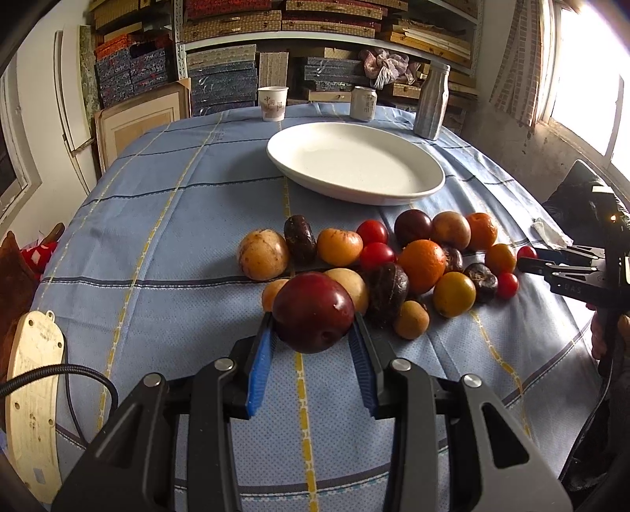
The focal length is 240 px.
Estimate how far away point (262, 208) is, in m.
0.27
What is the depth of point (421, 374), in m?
0.07
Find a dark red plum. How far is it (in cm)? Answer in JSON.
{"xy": [313, 311], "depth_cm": 10.5}
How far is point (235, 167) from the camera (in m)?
0.33
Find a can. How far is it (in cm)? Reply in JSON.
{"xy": [362, 102], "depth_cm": 49.6}
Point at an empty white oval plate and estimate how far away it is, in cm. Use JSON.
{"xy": [354, 192], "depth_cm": 23.2}
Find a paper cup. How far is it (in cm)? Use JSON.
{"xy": [273, 102], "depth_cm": 46.7}
